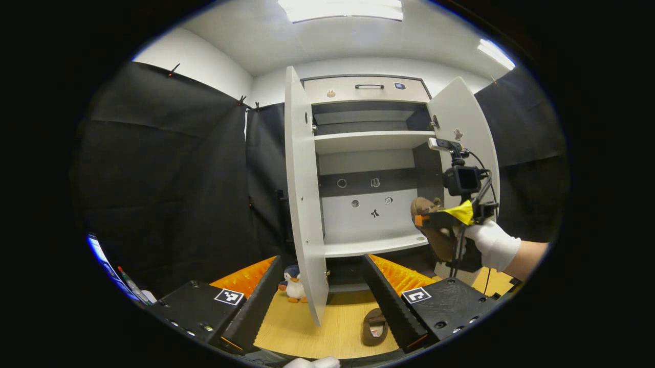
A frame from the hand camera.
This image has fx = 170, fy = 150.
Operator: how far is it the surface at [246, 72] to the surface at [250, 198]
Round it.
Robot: Approximately 211 cm.
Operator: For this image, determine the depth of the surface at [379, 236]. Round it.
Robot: Approximately 63 cm.
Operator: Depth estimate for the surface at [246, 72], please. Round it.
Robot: Approximately 160 cm.
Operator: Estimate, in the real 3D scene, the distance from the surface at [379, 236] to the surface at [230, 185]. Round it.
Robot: Approximately 98 cm.
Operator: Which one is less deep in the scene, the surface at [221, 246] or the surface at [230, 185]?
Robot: The surface at [221, 246].
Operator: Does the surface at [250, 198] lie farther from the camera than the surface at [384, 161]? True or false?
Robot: True.
